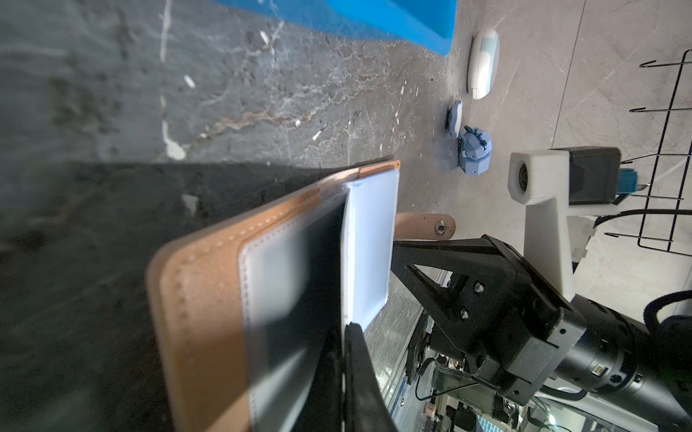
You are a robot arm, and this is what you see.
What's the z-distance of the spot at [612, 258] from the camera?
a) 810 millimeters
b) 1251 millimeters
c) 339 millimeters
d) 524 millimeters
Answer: d
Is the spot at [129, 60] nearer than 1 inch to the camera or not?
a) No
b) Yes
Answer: a
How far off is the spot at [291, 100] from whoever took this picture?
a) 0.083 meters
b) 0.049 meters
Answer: a
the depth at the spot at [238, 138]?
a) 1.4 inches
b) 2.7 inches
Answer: b
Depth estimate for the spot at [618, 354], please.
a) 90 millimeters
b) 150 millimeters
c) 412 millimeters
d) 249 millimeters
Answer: b
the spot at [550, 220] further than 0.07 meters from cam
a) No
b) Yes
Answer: b
